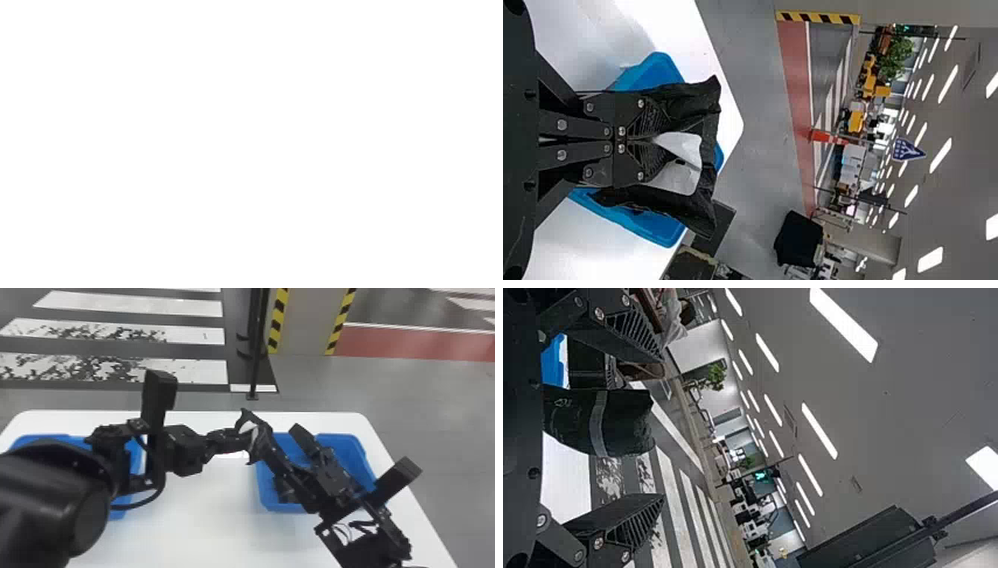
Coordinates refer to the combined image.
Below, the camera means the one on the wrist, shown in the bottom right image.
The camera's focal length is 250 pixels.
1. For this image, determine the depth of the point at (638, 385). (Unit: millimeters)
Approximately 4249 mm.
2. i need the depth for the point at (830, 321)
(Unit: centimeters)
Approximately 290 cm.
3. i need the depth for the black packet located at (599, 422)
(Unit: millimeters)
Approximately 285 mm.
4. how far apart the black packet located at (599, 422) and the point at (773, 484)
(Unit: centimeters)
Approximately 988 cm.
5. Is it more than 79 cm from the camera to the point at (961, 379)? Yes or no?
Yes.
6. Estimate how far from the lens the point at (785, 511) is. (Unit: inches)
Approximately 396 in.
